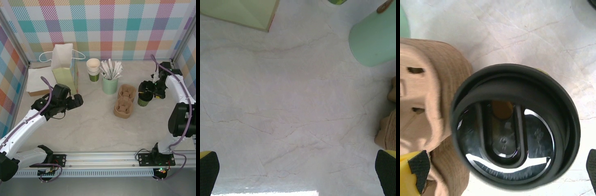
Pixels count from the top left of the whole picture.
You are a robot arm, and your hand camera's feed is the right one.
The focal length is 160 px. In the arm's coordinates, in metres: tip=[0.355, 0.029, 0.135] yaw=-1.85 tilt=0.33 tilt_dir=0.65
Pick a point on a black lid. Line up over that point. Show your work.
Black lid: pixel (515, 130)
Spot straight below the gripper: (510, 153)
Gap right in the picture ≈ 0.004 m
Gap up in the picture ≈ 0.016 m
Picture right, in the arm's axes = (cos(yaw), sin(yaw)) = (cos(-1.85), sin(-1.85)) = (-0.276, -0.961)
Picture up, in the arm's axes = (-sin(yaw), cos(yaw)) = (0.961, -0.276)
Move = gap right · picture right + gap up · picture up = 0.004 · (-0.276, -0.961) + 0.016 · (0.961, -0.276) = (0.014, -0.008) m
Target = tip + move = (0.355, 0.029) + (0.014, -0.008) = (0.369, 0.021) m
Length of the move = √(0.014² + (-0.008)²) = 0.016 m
Lined up before the move (within 0.02 m)? 0.016 < 0.02, so yes
